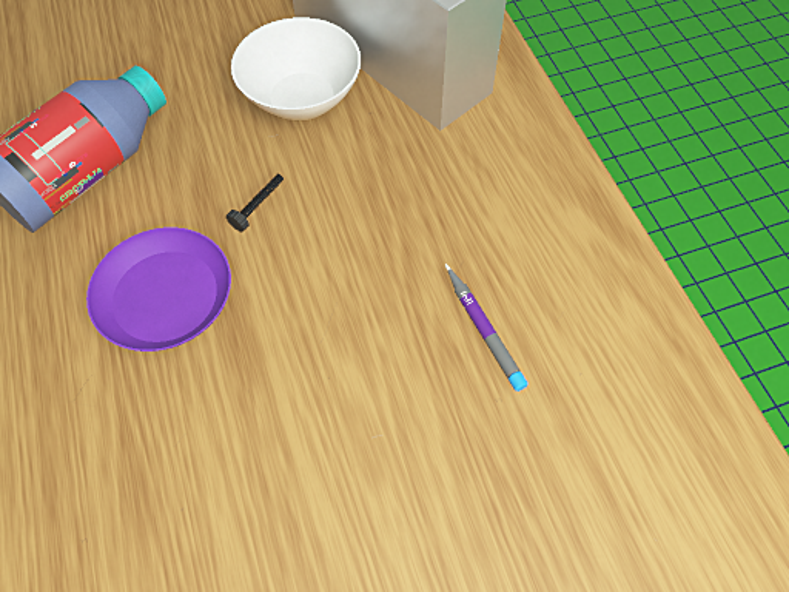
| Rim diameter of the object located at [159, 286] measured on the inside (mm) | 80 millimeters |
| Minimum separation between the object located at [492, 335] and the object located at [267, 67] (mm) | 130 millimeters |
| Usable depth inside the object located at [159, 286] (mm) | 11 millimeters |
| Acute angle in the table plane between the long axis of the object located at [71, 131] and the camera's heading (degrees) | 40 degrees |
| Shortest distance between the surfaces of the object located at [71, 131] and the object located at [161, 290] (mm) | 45 millimeters |
